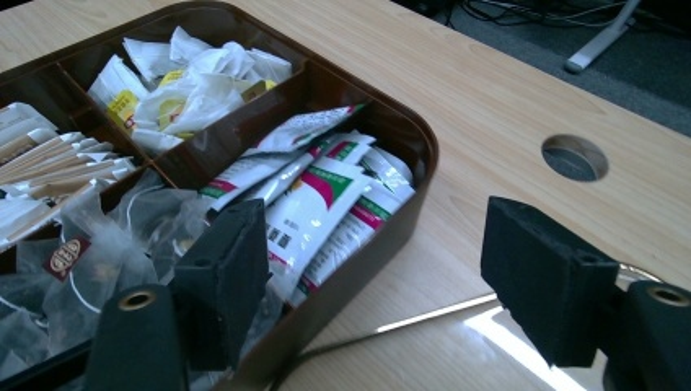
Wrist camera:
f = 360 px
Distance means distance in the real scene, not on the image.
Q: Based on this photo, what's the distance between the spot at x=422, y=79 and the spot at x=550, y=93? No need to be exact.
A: 12 cm
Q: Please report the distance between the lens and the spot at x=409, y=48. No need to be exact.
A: 36 cm
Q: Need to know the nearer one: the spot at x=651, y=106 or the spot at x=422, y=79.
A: the spot at x=422, y=79
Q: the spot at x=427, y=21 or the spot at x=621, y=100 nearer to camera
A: the spot at x=427, y=21
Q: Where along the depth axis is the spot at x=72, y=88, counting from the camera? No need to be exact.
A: 26 cm
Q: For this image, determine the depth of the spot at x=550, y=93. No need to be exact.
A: 32 cm
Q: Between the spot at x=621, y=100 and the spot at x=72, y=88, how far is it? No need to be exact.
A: 159 cm
